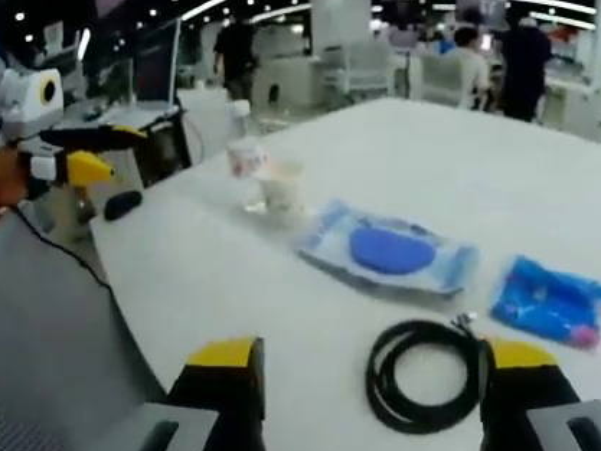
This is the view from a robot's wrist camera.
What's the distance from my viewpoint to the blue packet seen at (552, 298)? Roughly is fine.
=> roughly 237 millimeters
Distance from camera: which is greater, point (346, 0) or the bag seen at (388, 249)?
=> point (346, 0)
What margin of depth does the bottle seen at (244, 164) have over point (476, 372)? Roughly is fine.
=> roughly 253 millimeters
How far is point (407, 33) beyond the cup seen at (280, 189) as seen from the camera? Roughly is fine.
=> roughly 2525 millimeters
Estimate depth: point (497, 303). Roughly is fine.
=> roughly 259 millimeters
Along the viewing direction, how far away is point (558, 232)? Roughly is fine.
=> roughly 338 millimeters
